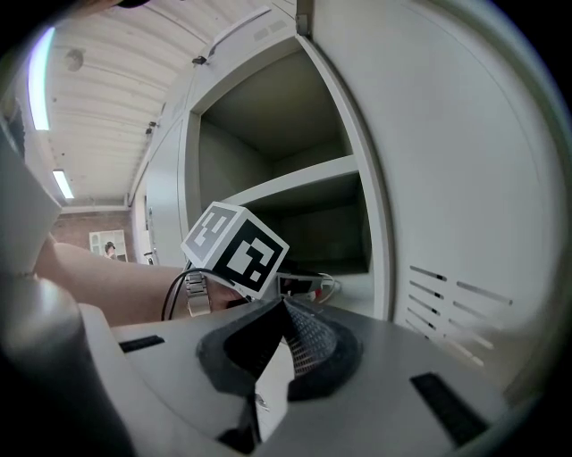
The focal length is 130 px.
depth of the wristwatch: 13.0 cm
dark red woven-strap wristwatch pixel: Not in view
depth of the spot at (391, 260): 8.2 cm
